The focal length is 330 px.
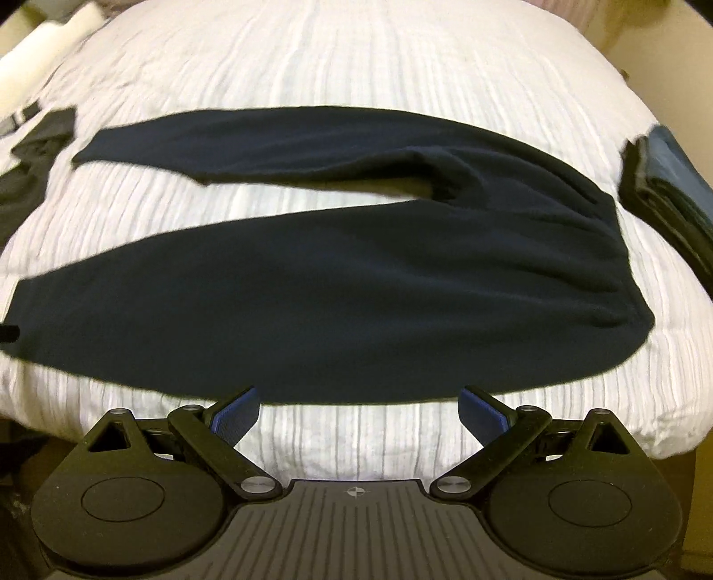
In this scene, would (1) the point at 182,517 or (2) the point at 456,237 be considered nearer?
(1) the point at 182,517

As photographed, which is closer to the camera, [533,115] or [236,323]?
[236,323]

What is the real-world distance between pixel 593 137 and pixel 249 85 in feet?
2.051

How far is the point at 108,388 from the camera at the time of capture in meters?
0.275

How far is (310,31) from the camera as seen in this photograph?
47.1 cm

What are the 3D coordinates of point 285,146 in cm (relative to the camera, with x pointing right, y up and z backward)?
(-8.0, 19.6, -36.2)

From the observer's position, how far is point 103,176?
340 millimetres

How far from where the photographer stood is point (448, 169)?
0.341 metres

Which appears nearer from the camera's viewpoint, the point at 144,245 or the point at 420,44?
the point at 144,245

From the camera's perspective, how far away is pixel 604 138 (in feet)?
1.476

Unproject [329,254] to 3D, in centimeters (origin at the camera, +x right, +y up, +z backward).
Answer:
(-2.1, 5.2, -31.4)

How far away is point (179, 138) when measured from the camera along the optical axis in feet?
1.203

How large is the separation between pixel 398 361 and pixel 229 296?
0.168 metres

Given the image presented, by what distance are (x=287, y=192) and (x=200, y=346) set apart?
0.185 m

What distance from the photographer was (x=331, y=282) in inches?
12.06

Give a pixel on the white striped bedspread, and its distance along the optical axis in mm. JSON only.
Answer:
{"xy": [356, 58], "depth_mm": 443}

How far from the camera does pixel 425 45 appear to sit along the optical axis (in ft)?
1.552

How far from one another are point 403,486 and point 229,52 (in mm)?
674
